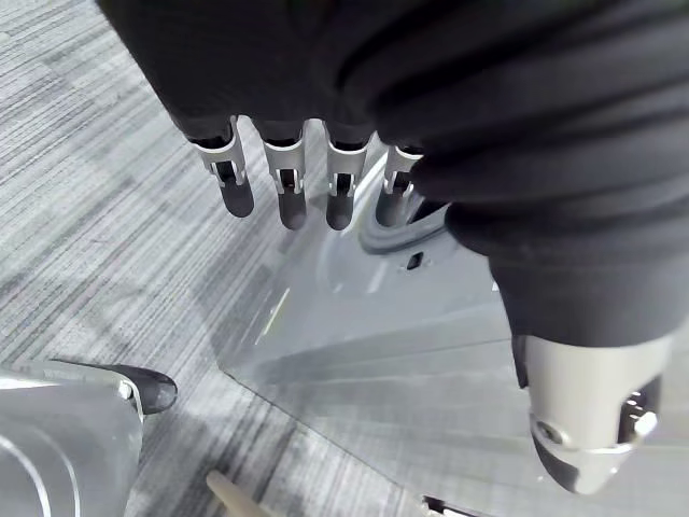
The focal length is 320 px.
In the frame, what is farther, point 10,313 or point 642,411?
point 10,313

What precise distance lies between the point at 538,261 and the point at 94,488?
25.5 cm

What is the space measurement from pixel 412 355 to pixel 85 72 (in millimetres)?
792

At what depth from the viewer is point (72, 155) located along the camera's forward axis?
56.1cm

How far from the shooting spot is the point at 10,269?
0.476 meters

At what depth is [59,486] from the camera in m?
0.159

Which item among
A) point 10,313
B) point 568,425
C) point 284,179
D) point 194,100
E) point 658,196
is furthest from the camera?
point 10,313

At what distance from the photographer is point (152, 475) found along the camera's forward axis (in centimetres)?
50.3

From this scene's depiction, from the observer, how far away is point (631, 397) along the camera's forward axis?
84mm

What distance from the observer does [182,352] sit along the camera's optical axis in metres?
0.571

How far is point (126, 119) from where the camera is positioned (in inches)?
24.60

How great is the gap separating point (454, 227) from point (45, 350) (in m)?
0.630

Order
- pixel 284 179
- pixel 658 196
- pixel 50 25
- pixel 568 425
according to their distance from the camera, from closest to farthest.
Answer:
pixel 658 196
pixel 568 425
pixel 284 179
pixel 50 25

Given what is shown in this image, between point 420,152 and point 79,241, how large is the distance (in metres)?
0.650

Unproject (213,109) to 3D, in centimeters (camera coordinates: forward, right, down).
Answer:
(7.5, -3.2, -3.7)

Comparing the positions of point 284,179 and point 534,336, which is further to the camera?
point 284,179

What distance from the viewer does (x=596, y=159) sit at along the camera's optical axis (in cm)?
4.8

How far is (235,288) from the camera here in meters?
0.650

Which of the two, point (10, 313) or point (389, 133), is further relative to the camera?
point (10, 313)

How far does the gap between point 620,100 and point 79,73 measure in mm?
857

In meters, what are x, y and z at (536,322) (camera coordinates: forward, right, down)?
(0.077, 0.044, 0.013)

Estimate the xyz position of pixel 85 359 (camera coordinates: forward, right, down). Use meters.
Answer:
(0.495, -0.405, 0.138)

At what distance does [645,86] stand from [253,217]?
0.726 metres
